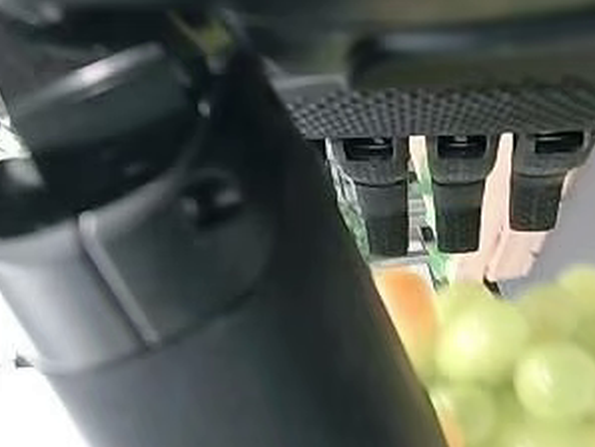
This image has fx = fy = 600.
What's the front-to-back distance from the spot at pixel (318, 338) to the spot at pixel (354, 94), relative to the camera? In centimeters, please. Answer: Close to 3 cm.
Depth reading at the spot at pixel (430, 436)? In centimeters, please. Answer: Roughly 6 cm from the viewpoint.
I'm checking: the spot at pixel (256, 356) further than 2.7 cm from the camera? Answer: yep
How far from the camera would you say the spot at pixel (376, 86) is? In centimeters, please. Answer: That's 6 cm.
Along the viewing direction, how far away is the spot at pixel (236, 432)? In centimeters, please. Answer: Maybe 5 cm.
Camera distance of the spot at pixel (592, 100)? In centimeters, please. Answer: Roughly 7 cm from the viewpoint.
